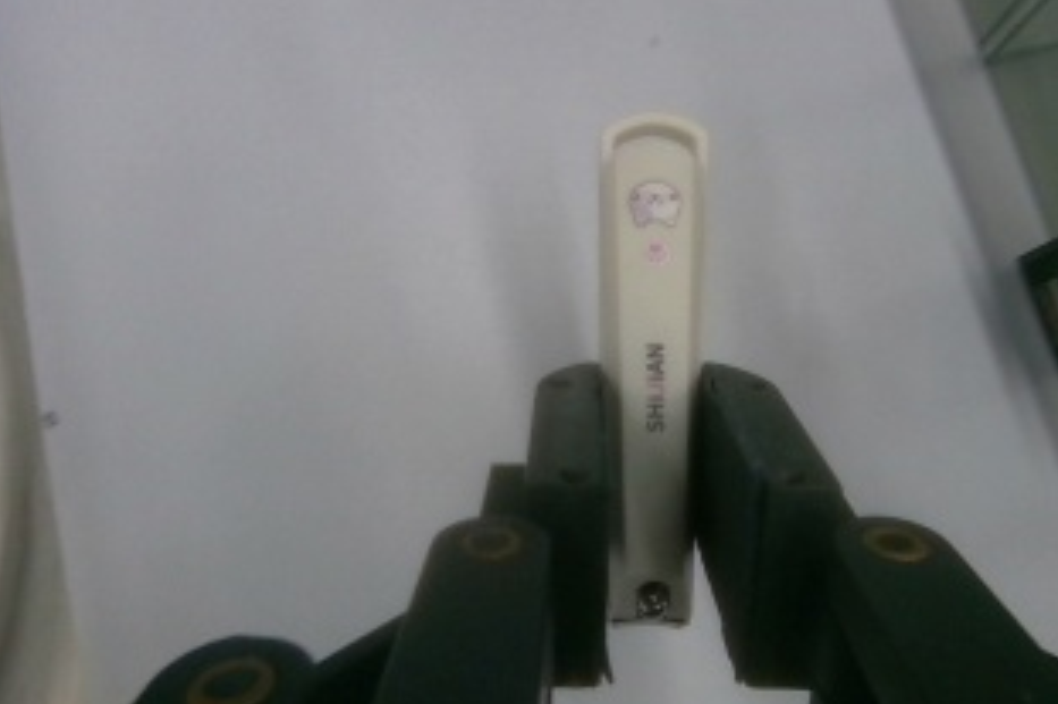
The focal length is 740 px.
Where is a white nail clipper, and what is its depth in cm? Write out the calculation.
Location: (651, 273)
Opposite edges: (653, 113), (653, 620)
Apparent size = 620 − 113 = 507 px
True size ≈ 6.1 cm
Distance = focal length × true size / apparent size = 740 × 6.1 / 507 = 8.9 cm
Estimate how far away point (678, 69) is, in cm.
16.1
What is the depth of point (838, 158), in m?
0.16
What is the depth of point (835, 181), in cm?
15.8
